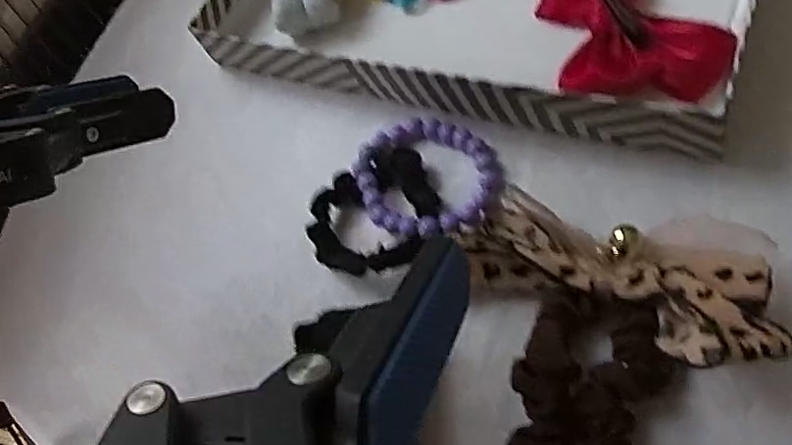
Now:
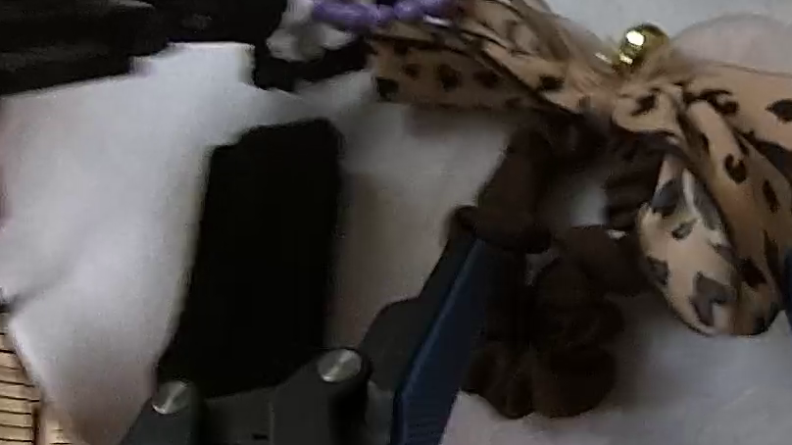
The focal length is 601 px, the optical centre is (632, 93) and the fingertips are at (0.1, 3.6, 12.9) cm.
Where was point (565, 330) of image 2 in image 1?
[597, 430]
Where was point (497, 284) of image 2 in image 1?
[550, 402]
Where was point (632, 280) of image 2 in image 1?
[639, 392]
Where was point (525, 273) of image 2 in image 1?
[568, 394]
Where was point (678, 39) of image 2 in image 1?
[648, 234]
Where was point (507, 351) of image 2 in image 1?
out of view
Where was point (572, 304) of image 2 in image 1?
[602, 411]
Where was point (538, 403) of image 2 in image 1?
out of view
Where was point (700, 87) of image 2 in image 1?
[668, 265]
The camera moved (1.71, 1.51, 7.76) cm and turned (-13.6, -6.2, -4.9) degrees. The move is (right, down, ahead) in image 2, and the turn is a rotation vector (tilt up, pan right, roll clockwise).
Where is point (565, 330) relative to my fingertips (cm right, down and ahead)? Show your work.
In image 1: (597, 430)
Lens distortion: large, but it mostly cancels out here
Without the rotation = (597, 430) rotated by (13.6, 6.2, 4.9) degrees = (642, 260)
Disparity in x = 642 - 565 = 77 px
Pixels from centre = 642 - 632 = 10 px
Depth = (focal length · move right - pixels from centre · move ahead) / disparity = (601 · 1.71 - 10 · 7.76) / 77 = (1027.71 - 77.6) / 77 = 950.11 / 77 = 12.3 cm
Right of the camera ≈ -1.5 cm
Down from the camera ≈ 5.2 cm
From the fingertips = (right, down, depth) - fingertips = (-1.5, 5.2, 12.3) - (0.1, 3.6, 12.9) = (-1.6, 1.6, -0.6) cm
If I closed now, would that point be between the fingertips? maybe
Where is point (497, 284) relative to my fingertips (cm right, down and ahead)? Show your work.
In image 1: (550, 402)
Lens distortion: large, but it mostly cancels out here
Without the rotation = (550, 402) rotated by (13.6, 6.2, 4.9) degrees = (602, 232)
Disparity in x = 602 - 497 = 105 px
Pixels from centre = 602 - 632 = -30 px
Depth = (focal length · move right - pixels from centre · move ahead) / disparity = (601 · 1.71 - (-30) · 7.76) / 105 = (1027.71 - (-232.8)) / 105 = 1260.51 / 105 = 12.0 cm
Right of the camera ≈ -2.8 cm
Down from the camera ≈ 4.0 cm
From the fingertips = (right, down, depth) - fingertips = (-2.8, 4.0, 12.0) - (0.1, 3.6, 12.9) = (-2.9, 0.4, -0.9) cm
If I closed now, would that point be between the fingertips? maybe
